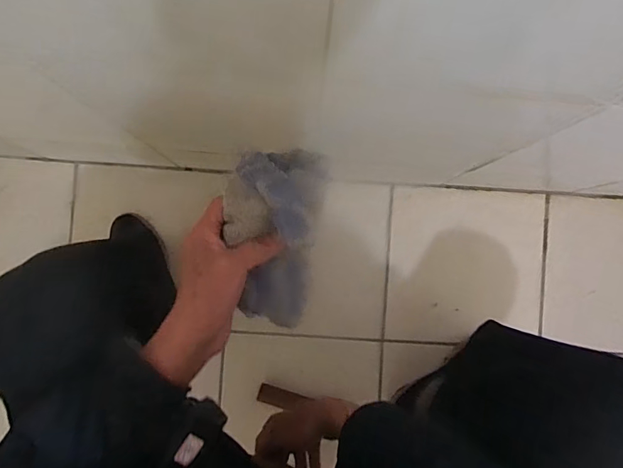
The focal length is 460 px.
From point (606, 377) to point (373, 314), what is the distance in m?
0.439

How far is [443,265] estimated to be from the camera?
0.891 metres

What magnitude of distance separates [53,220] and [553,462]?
2.922ft

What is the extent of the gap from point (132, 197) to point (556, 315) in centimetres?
85.1

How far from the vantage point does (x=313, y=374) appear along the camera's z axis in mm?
893

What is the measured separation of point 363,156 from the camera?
2.753ft

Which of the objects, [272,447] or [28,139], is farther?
[28,139]

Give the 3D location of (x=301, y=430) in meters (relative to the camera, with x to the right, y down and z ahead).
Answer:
(-0.012, 0.236, 0.556)

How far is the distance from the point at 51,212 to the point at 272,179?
0.688m

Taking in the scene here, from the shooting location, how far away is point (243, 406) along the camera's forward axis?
863mm

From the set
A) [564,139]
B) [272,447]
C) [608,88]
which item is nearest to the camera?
[608,88]

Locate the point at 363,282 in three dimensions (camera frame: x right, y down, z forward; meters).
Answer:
(0.099, 0.093, 0.887)

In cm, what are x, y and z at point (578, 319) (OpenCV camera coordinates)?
(52.2, 16.6, 90.3)

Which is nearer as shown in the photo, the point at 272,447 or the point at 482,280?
the point at 272,447

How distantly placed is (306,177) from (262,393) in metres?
0.545

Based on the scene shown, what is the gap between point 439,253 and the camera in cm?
89.0

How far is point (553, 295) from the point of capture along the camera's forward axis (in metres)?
0.895

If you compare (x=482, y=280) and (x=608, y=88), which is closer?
(x=608, y=88)

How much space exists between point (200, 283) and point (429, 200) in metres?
0.598

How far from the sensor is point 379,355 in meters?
0.890

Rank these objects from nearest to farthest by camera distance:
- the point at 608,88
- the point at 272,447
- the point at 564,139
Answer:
the point at 608,88, the point at 272,447, the point at 564,139

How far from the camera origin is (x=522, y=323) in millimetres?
889

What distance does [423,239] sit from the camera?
88.8 centimetres
